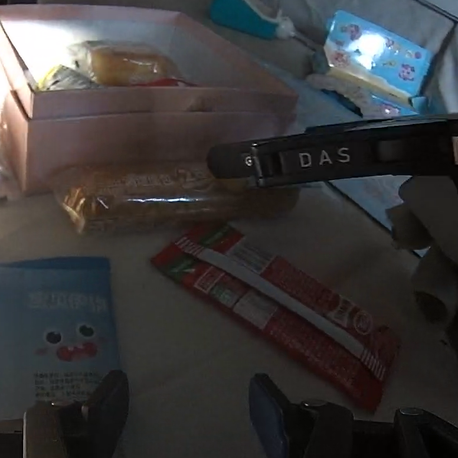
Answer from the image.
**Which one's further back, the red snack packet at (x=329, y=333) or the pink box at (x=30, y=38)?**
the pink box

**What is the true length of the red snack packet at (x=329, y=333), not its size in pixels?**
5 in

